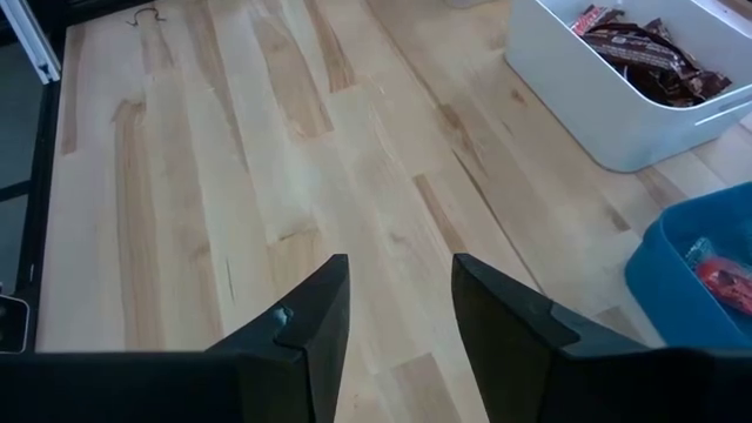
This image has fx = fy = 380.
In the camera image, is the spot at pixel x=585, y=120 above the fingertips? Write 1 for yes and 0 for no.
1.

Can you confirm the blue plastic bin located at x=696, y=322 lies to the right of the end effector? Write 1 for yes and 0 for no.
1

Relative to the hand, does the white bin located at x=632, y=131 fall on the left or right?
It's right for the white bin located at x=632, y=131.

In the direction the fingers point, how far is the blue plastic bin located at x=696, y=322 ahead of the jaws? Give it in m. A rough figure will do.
Approximately 0.08 m.

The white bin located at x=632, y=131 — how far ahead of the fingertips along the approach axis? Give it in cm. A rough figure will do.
It's 17 cm.

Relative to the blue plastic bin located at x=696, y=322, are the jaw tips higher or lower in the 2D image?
In the 2D image, the jaw tips appear higher than the blue plastic bin located at x=696, y=322.

